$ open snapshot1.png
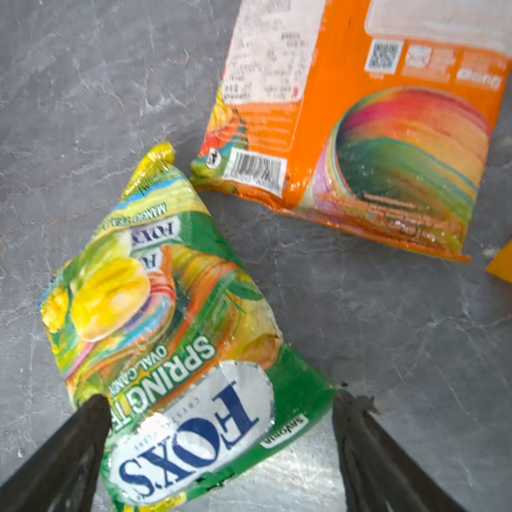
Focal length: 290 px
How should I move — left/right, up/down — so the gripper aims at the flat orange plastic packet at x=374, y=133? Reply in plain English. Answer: To face the flat orange plastic packet at x=374, y=133 head-on, the hand should translate 67 mm to the right and 72 mm up.
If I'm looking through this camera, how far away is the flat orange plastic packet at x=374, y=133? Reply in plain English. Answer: As far as I can tell, the flat orange plastic packet at x=374, y=133 is 121 mm from the camera.
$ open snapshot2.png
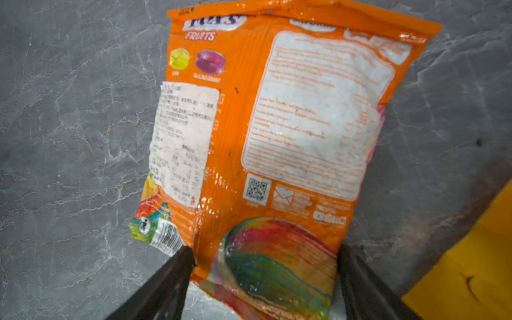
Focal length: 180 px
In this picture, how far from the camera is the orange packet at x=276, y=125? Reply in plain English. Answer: The distance between the lens and the orange packet at x=276, y=125 is 79 mm.
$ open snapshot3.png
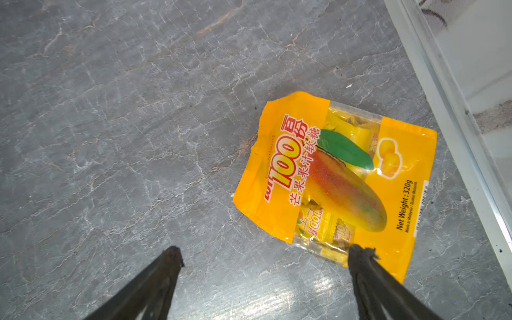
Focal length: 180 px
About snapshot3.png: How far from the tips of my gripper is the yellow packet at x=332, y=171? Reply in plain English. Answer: The straight-line distance between the gripper tips and the yellow packet at x=332, y=171 is 107 mm.
